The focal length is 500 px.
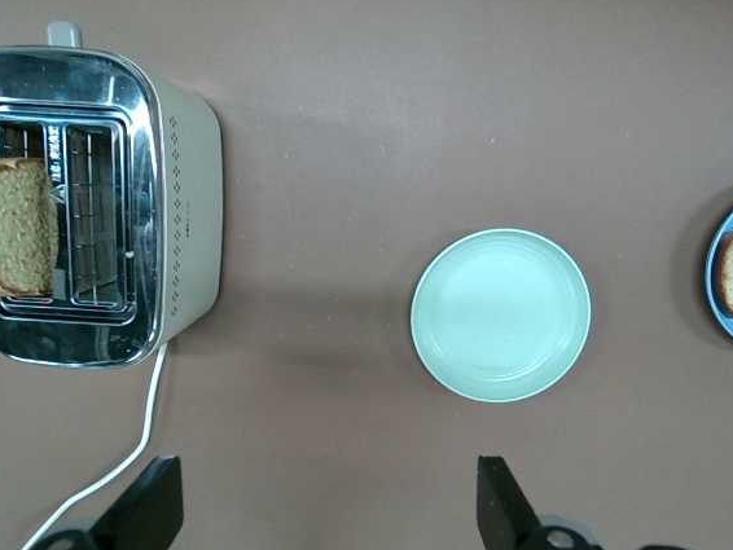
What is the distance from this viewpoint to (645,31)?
1.733 feet

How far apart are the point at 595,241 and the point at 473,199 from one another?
0.146 m

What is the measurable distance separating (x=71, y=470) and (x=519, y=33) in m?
0.733

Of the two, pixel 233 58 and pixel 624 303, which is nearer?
pixel 233 58

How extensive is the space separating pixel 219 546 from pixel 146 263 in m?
0.429

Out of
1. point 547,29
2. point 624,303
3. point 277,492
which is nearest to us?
point 547,29

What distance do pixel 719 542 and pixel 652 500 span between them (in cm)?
10.4

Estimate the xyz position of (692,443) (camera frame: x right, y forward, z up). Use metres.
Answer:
(0.393, 0.602, -0.203)

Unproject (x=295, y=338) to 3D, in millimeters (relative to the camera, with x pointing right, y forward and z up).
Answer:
(-83, 586, -74)

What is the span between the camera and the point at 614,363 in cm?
58.7

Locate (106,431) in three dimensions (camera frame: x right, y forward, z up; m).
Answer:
(-0.318, 0.606, -0.192)

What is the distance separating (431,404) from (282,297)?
21.7 cm

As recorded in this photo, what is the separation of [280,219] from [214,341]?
164 millimetres

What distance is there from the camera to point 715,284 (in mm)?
557

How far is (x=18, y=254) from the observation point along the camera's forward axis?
372mm

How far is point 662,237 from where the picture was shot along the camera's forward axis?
56.3cm

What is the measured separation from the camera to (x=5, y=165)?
361 millimetres

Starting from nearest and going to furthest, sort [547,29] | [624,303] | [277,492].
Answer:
[547,29] < [624,303] < [277,492]

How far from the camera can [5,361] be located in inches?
23.38

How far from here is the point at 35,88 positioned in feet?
1.196

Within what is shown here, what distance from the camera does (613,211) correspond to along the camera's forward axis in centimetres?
55.9

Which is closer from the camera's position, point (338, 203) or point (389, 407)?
point (338, 203)

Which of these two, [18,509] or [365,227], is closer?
[365,227]
